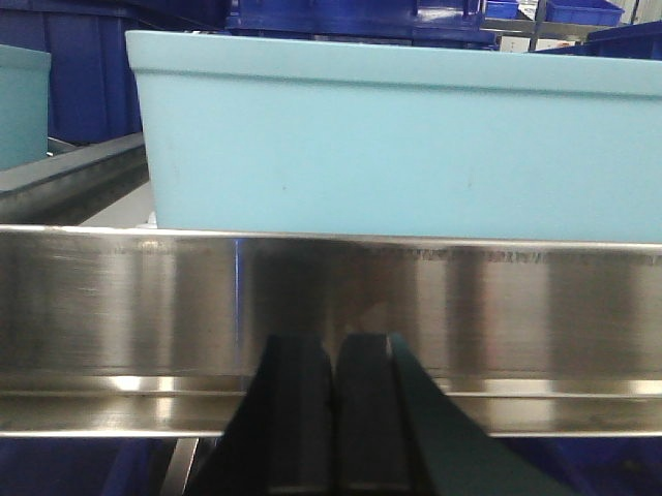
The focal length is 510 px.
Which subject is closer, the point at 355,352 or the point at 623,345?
the point at 355,352

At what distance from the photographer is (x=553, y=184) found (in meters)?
0.250

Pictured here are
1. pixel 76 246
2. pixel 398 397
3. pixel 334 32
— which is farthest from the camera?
pixel 334 32

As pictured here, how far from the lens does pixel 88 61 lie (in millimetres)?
624

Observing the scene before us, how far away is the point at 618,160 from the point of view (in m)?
0.249

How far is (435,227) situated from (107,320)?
0.516 ft

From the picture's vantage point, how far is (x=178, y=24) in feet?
2.401

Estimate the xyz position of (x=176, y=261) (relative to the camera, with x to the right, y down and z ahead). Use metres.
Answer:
(-0.068, 0.013, 0.225)

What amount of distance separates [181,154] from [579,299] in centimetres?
19.7

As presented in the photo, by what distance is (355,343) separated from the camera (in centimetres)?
10.8

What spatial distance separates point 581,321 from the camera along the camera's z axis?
244 mm

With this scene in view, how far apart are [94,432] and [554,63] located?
0.260 metres

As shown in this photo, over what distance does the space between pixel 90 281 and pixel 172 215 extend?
0.149 feet

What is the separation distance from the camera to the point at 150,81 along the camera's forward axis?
0.224 meters

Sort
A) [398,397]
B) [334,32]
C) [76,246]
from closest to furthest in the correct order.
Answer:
[398,397] → [76,246] → [334,32]

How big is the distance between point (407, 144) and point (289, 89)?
0.060m

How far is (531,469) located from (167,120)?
20.8 centimetres

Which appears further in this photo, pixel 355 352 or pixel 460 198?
pixel 460 198

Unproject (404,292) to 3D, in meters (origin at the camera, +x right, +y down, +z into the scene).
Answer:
(0.034, 0.028, 0.237)

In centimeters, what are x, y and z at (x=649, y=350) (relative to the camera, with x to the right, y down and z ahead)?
(15.3, 5.7, 24.8)

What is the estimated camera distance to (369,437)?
80 millimetres

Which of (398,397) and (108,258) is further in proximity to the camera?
(108,258)

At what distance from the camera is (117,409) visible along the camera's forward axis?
232mm
